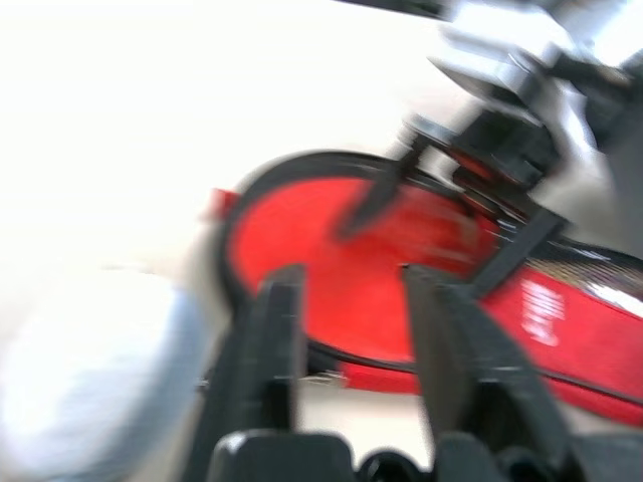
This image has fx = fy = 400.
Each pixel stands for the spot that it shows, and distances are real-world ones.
the point at (495, 224) to the point at (279, 234) dist - 126 millimetres.
depth separation the point at (478, 62) to the point at (573, 378) - 39 millimetres.
3D distance between the point at (380, 399) and the point at (478, 62) - 156 millimetres.
